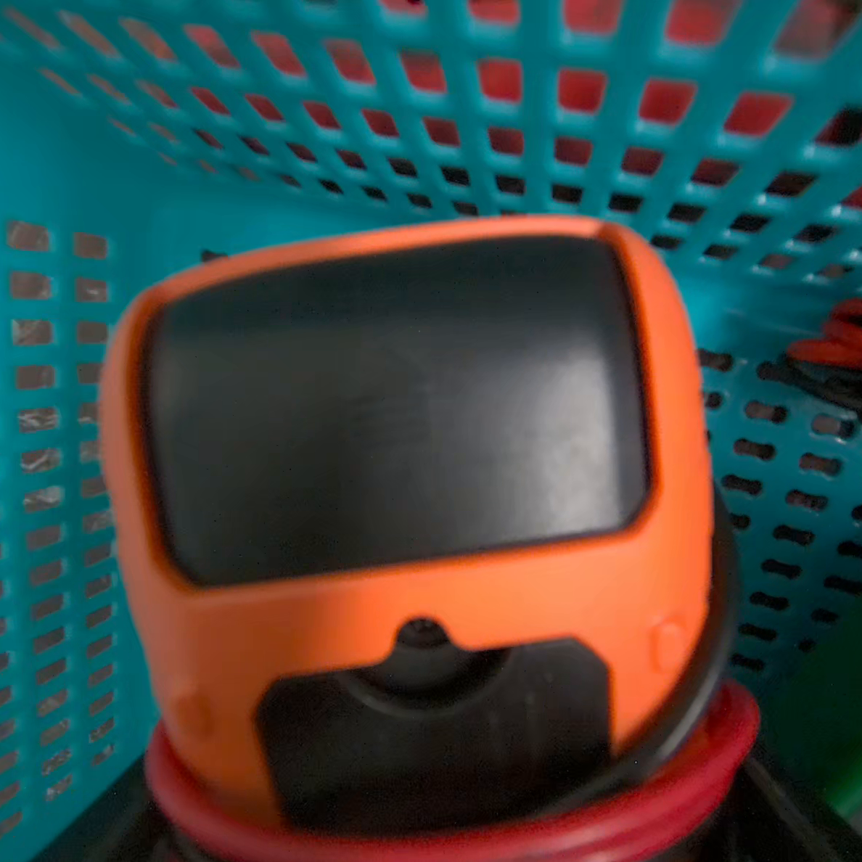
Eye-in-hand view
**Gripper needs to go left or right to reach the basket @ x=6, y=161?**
From what I can see, left.

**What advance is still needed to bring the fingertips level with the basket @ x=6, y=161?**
49 millimeters in the pointing direction.

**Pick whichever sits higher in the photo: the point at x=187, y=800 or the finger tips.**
The finger tips are higher in the photo.

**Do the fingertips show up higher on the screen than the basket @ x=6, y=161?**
No.

